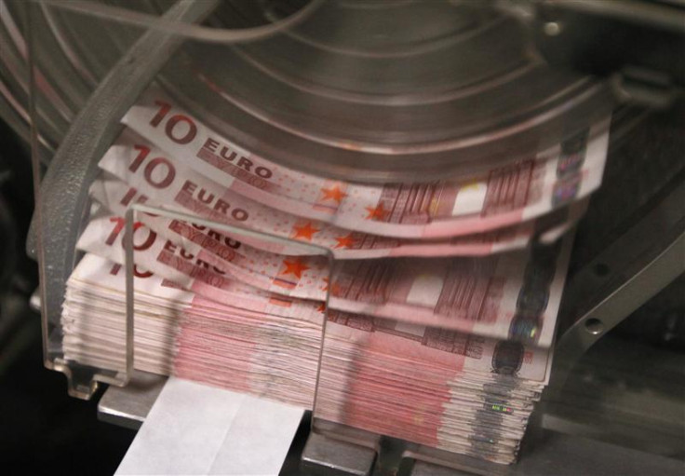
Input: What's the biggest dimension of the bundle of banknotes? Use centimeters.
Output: 12.4 centimetres.
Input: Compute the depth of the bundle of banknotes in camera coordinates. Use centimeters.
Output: 32.4 centimetres.
